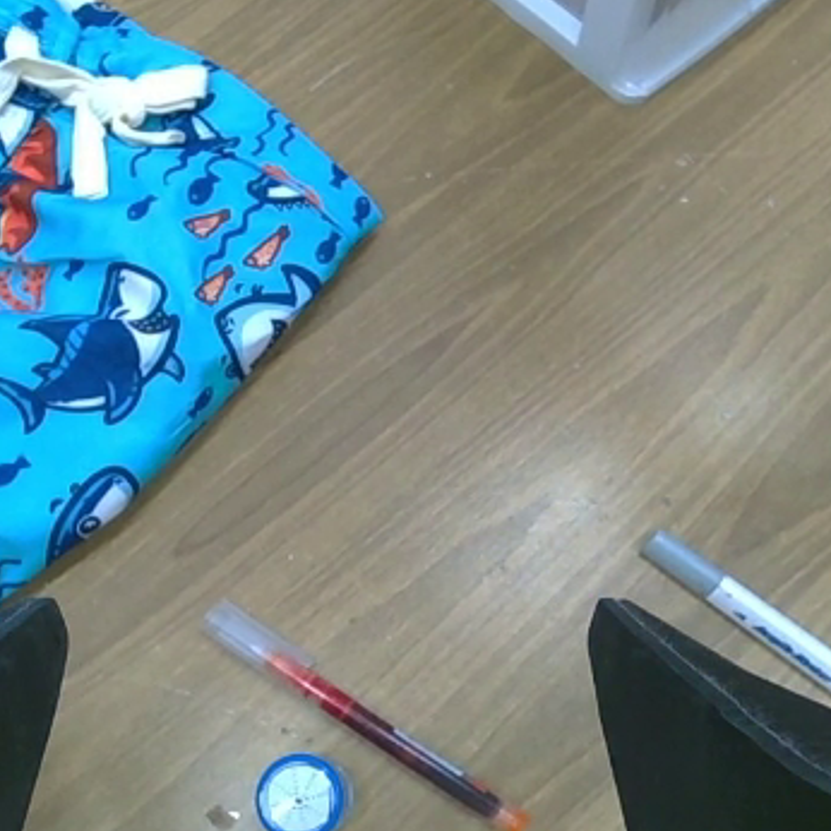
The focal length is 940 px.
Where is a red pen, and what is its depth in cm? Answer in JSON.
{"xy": [248, 637], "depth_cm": 36.1}
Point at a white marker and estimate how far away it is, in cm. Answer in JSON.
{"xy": [664, 551], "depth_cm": 36.3}
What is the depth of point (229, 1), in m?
0.459
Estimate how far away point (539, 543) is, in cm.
37.5
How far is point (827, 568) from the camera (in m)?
0.367
